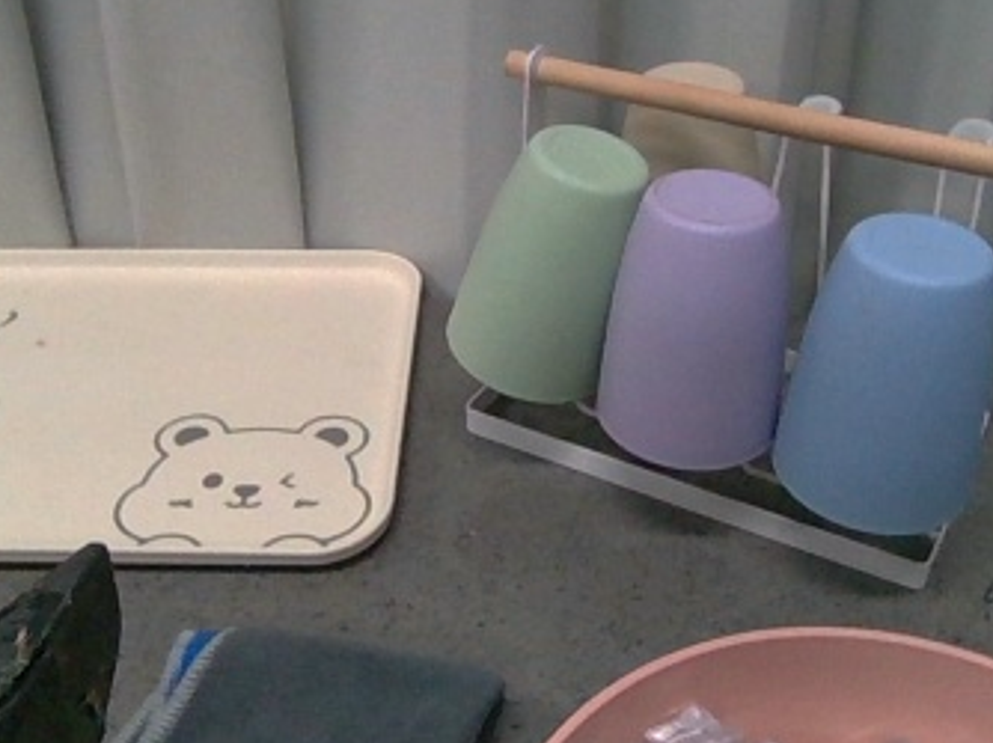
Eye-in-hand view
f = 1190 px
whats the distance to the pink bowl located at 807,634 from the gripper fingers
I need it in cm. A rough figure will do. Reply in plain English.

Distance from the claw tips to the pink bowl located at 807,634 is estimated at 27 centimeters.

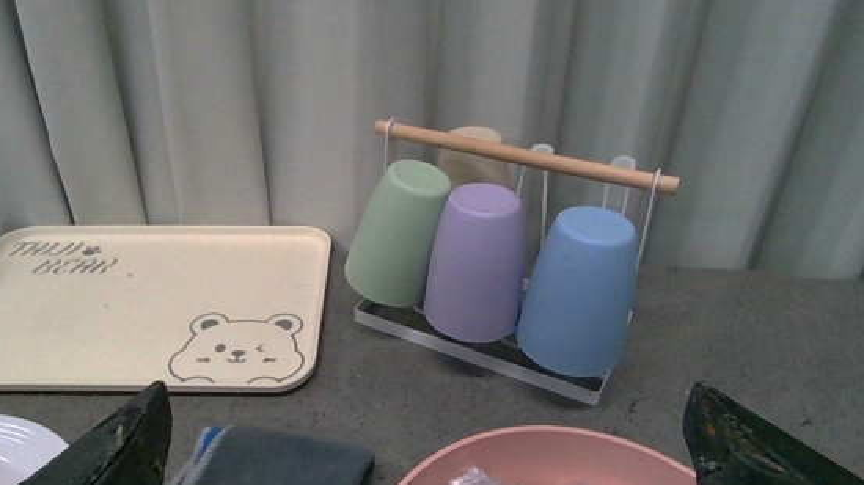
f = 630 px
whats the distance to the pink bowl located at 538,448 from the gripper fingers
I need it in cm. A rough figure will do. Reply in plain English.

Distance from the claw tips to the pink bowl located at 538,448 is estimated at 27 centimeters.

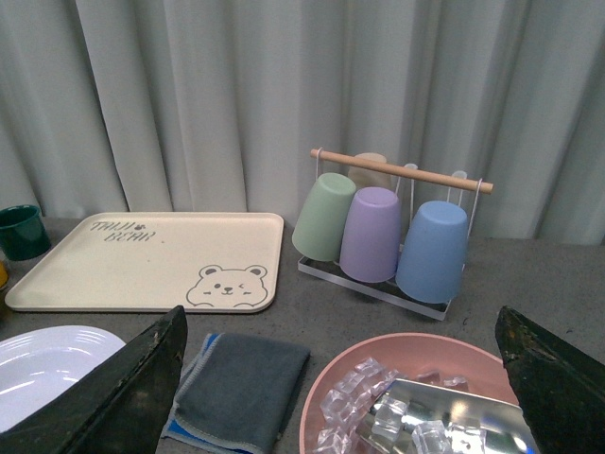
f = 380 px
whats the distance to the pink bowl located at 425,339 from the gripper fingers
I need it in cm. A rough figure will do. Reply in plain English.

Distance from the claw tips to the pink bowl located at 425,339 is estimated at 27 centimeters.

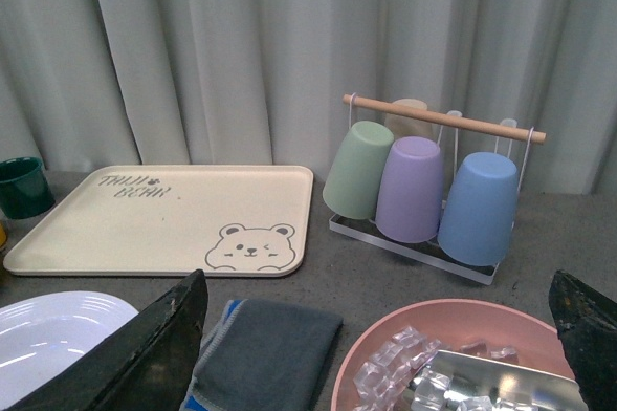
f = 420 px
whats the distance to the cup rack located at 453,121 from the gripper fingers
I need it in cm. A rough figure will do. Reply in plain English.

Distance from the claw tips to the cup rack is estimated at 44 centimeters.

